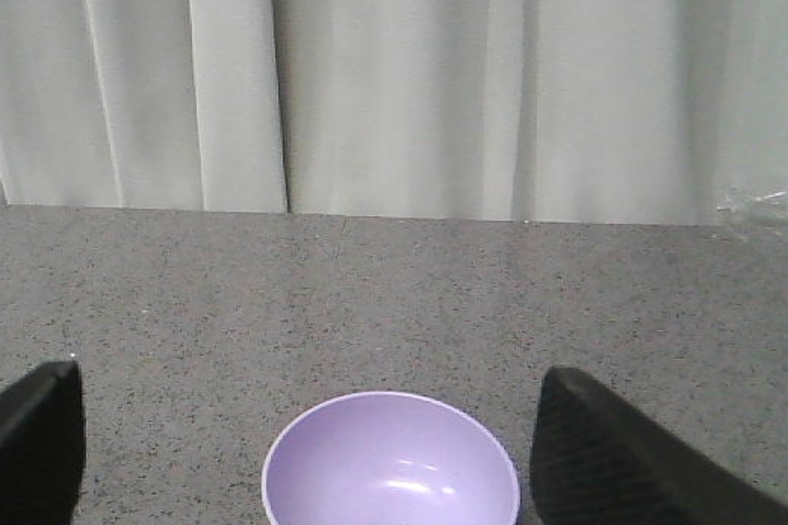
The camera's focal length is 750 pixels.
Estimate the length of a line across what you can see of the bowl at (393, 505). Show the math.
True size ~ 12.8 cm
Opposite edges: (262, 505), (519, 505)
Size in pixels = 519 - 262 = 257 px
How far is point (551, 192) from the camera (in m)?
0.78
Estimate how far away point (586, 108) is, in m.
0.74
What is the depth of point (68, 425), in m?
0.11
